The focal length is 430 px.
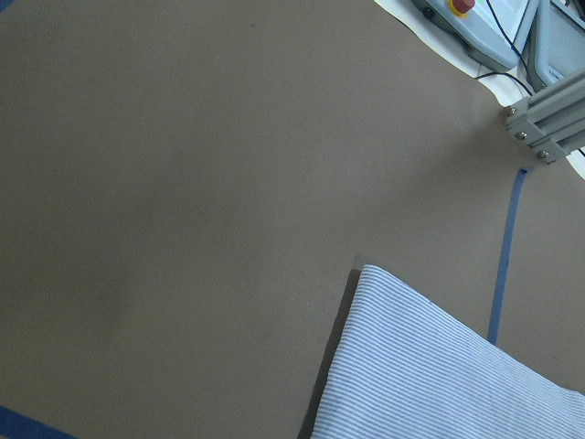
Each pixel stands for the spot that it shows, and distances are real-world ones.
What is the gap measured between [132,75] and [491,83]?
542 mm

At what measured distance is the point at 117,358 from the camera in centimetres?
21.1

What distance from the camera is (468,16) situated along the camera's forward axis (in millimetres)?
586

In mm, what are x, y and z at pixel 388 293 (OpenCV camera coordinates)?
(64, 48, 286)

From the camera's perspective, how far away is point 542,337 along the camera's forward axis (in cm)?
35.6

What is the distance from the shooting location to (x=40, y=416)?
19.1cm

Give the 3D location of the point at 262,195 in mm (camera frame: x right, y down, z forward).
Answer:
(-20, -17, 276)

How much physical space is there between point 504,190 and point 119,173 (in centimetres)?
32.8

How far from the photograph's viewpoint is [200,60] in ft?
0.934

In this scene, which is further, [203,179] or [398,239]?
[398,239]

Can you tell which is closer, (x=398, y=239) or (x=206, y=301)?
(x=206, y=301)

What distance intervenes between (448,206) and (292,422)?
21.1 cm

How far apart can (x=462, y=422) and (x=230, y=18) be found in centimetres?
32.7

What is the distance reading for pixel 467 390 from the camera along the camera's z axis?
0.297 meters

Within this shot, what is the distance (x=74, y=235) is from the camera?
0.719 ft

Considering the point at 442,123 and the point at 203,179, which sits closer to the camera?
the point at 203,179

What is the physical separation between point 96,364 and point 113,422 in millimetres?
29

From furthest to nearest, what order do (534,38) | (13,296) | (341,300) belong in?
(534,38)
(341,300)
(13,296)

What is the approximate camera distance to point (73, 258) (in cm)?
21.6

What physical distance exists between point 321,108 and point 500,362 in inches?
9.21

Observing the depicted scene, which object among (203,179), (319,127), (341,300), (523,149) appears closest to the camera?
(203,179)

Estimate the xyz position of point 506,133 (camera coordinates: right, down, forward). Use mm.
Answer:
(209, -86, 416)

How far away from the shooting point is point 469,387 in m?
0.298
